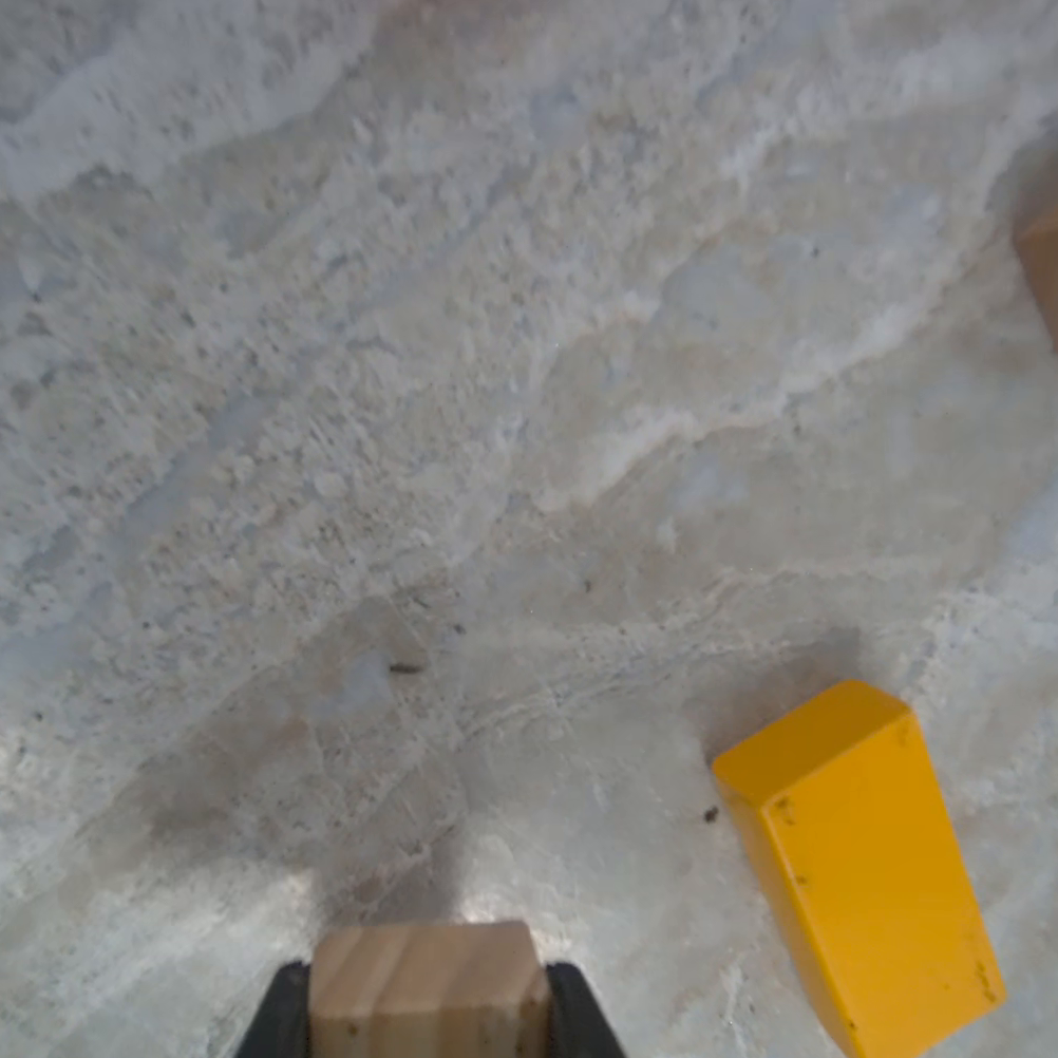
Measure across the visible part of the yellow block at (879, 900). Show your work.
Actual size ≈ 6.2 cm
Opposite edges: (798, 707), (939, 1041)
Size in pixels = √((939 - 798)² + (1041 - 707)²) = 363 px
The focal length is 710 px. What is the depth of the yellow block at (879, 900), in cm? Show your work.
Depth = focal length · actual size / size in pixels = 710 · 6.2 / 363 = 12.1 cm
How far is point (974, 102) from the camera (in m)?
0.10
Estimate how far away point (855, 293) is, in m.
0.11
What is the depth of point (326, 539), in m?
0.10
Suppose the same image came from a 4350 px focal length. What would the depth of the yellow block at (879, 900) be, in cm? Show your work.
Depth = focal length · actual size / size in pixels = 4350 · 6.2 / 363 = 74.3 cm
